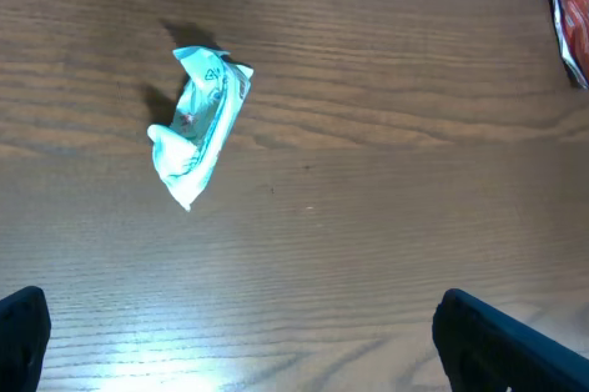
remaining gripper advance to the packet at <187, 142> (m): 0.19
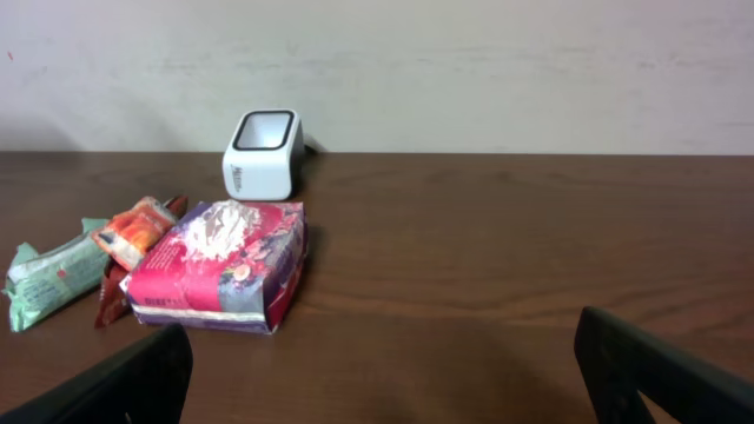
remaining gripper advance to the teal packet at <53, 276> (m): 0.20
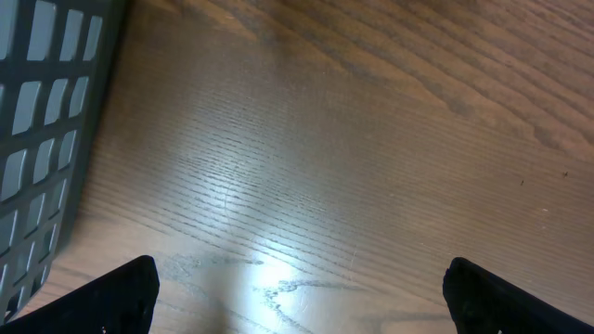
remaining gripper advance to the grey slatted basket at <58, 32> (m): 0.09
